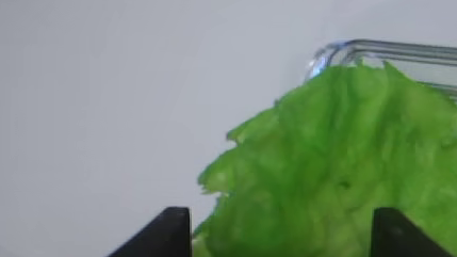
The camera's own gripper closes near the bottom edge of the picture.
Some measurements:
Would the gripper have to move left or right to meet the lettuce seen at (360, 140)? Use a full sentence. Horizontally, the lettuce seen at (360, 140) is offset from the gripper to the right.
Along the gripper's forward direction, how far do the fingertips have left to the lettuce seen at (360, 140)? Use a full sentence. Along the tool axis, the lettuce seen at (360, 140) sits beyond the tool tip by 3.2 centimetres.
